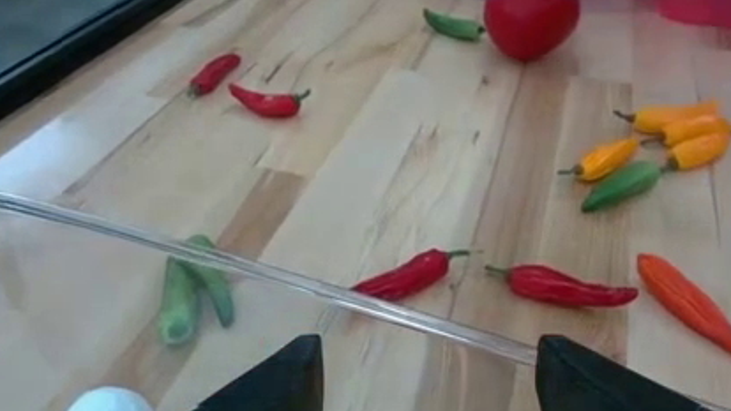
(1) In the camera's view, which direction should the gripper travel to reach the green chilli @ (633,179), right or left?
(A) left
(B) right
Solution: B
(2) If this image were split down the middle into two tiles, which tile would hold the green chilli, right or left?
(A) right
(B) left
Solution: A
(3) Assuming grippers parked at each side edge of the image and the closer one picks things up, will the left gripper pick up the red tomato @ (532,13)?
(A) no
(B) yes
Solution: A
(4) A scanner reads this picture one horizontal line at a time, beginning with the top line. Which of the red tomato @ (532,13) or the green chilli does it reach first?
(A) the red tomato
(B) the green chilli
Solution: A
